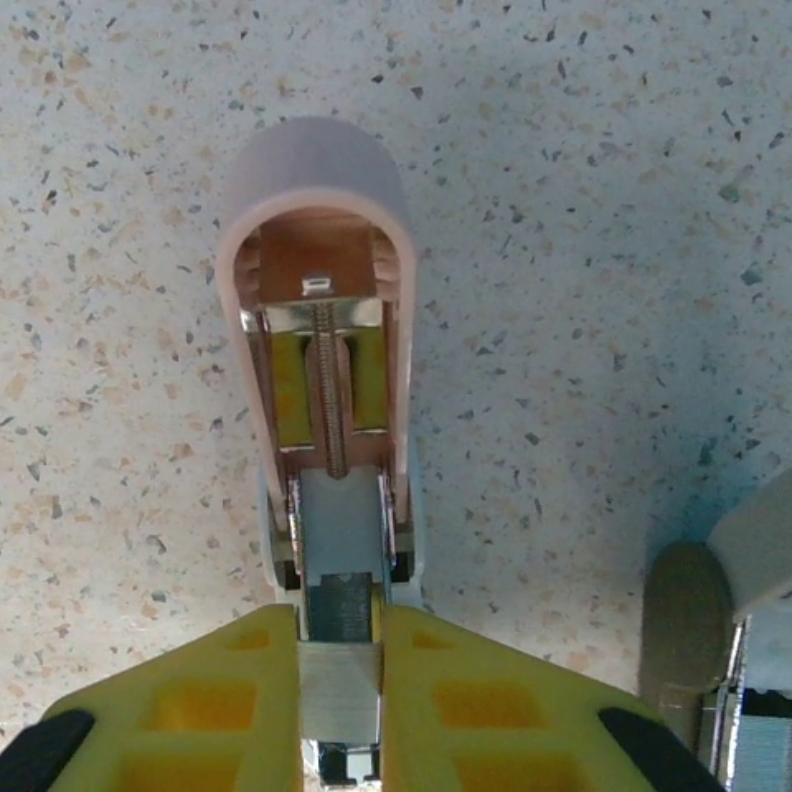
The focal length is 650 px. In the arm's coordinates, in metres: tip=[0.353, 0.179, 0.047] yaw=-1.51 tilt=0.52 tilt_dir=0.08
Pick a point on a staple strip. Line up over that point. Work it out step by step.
Staple strip: pixel (339, 680)
Going straight down, the gripper lands at: (342, 639)
Gap right in the picture ≈ 0.000 m
Gap up in the picture ≈ -0.006 m
Picture right, in the arm's axes = (cos(yaw), sin(yaw)) = (cos(-1.51), sin(-1.51)) = (0.061, -0.998)
Picture up, in the arm's axes = (-sin(yaw), cos(yaw)) = (0.998, 0.061)
Move = gap right × picture right + gap up × picture up = 0.000 × (0.061, -0.998) + (-0.006) × (0.998, 0.061) = (-0.006, 0.000) m
Target = tip + move = (0.353, 0.179) + (-0.006, 0.000) = (0.347, 0.179) m
Length of the move = √((-0.006)² + 0.000²) = 0.006 m
Already lined up (within 0.02 m)? 0.006 < 0.02, so yes
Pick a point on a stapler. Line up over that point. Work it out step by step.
Stapler: pixel (317, 330)
Going straight down, the gripper lands at: (342, 639)
Gap right in the picture ≈ -0.002 m
Gap up in the picture ≈ 0.042 m
Picture right, in the arm's axes = (cos(yaw), sin(yaw)) = (cos(-1.51), sin(-1.51)) = (0.061, -0.998)
Picture up, in the arm's axes = (-sin(yaw), cos(yaw)) = (0.998, 0.061)
Move = gap right × picture right + gap up × picture up = -0.002 × (0.061, -0.998) + 0.042 × (0.998, 0.061) = (0.042, 0.005) m
Target = tip + move = (0.353, 0.179) + (0.042, 0.005) = (0.395, 0.184) m
Length of the move = √(0.042² + 0.005²) = 0.042 m
Already lined up (within 0.02 m)? 0.042 ≥ 0.02, so no
